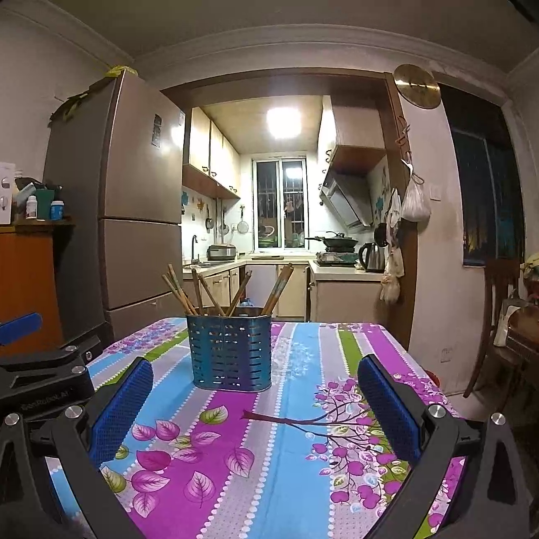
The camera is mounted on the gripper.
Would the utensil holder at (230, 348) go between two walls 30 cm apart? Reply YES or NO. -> YES.
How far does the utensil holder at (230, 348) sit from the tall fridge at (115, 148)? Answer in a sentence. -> That's roughly 89 cm.
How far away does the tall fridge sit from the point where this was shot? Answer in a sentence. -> That's 79 cm.
